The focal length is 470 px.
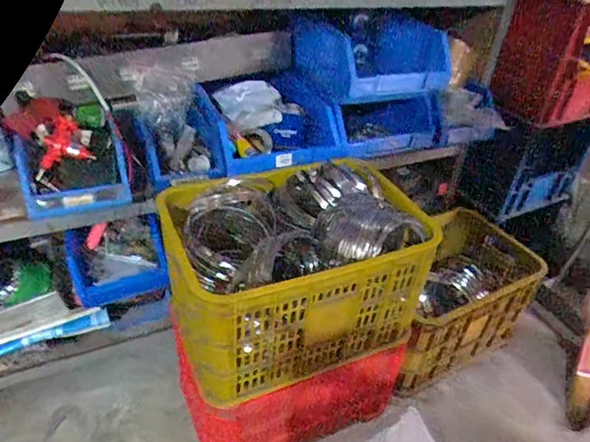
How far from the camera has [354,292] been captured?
0.918m

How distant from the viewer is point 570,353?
1496mm

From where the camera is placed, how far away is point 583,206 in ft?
5.675

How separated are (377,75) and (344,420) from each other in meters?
0.912

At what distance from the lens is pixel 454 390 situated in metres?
1.343

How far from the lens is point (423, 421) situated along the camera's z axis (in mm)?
1335

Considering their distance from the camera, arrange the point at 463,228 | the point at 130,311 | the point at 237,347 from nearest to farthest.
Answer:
1. the point at 237,347
2. the point at 130,311
3. the point at 463,228

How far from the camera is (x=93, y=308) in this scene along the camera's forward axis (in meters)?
1.171

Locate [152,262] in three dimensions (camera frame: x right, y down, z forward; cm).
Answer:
(-34.4, 10.1, 114.7)

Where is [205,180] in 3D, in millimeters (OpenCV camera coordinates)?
(-207, -95, 1091)

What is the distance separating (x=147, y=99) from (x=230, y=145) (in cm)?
22.3

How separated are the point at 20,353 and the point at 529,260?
1547 millimetres

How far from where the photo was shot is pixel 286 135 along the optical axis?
1.183 metres

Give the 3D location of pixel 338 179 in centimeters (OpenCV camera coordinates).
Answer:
(9.5, -9.1, 101.6)

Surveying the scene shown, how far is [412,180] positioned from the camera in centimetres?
162.7

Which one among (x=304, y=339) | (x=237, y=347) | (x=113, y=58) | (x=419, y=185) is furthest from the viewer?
(x=419, y=185)

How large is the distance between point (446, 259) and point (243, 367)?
902 mm

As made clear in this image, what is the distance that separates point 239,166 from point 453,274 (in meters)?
0.784

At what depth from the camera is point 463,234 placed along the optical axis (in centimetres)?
154.8

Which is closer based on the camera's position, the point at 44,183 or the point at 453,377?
the point at 44,183

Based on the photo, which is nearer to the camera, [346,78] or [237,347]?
[237,347]

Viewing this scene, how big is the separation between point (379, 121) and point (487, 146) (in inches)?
15.23
